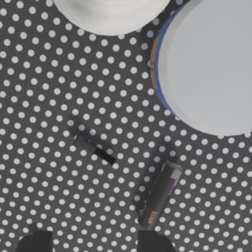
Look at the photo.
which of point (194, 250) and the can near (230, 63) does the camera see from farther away Point (194, 250)
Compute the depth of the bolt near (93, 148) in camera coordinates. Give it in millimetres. 192 millimetres
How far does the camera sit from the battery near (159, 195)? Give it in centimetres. 19.8 centimetres
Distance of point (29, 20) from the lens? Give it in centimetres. 17.7 centimetres
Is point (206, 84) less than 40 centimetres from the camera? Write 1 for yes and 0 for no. 1
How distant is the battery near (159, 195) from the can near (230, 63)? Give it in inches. 3.8 inches
